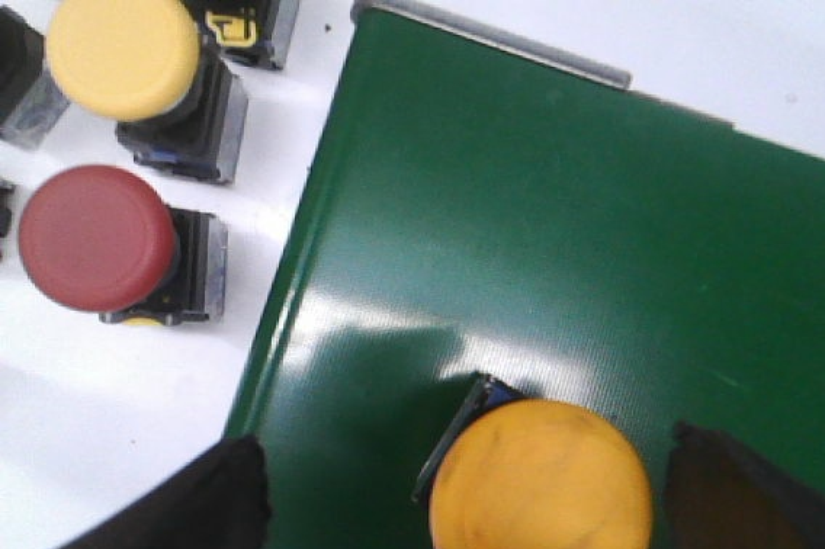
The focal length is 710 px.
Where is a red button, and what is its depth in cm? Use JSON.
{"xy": [98, 240], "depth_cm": 18.2}
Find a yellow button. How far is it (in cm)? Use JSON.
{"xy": [124, 57], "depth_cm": 18.5}
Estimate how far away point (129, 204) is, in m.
0.182
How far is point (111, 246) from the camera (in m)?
0.182
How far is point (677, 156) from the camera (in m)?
0.201
